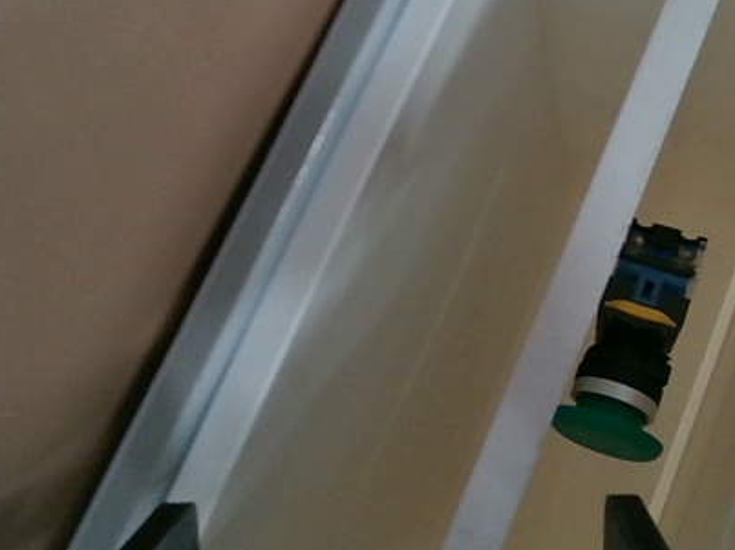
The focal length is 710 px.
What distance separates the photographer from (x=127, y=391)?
182mm

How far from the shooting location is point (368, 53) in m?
0.18

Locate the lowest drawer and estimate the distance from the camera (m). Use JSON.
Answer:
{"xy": [461, 169], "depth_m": 0.245}

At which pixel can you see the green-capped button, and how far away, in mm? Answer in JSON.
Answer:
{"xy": [613, 413], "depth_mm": 226}

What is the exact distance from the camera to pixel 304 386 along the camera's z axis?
0.20 meters

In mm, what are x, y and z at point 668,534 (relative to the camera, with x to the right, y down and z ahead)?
(155, 134, 353)

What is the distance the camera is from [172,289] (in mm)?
182

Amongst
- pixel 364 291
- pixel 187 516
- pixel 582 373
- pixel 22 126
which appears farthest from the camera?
pixel 582 373

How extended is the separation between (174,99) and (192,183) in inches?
0.90

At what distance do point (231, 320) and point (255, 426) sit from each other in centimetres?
2.7

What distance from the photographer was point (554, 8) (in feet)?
0.85

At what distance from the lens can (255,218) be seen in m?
0.18

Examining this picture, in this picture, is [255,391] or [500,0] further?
[500,0]

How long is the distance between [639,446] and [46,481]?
17.2cm

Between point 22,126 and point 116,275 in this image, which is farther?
point 116,275

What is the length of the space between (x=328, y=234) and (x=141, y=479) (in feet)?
0.24

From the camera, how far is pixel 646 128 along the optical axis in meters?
0.16

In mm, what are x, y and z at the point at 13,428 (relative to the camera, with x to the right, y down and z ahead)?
(-72, 31, 154)

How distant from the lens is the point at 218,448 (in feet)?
0.59
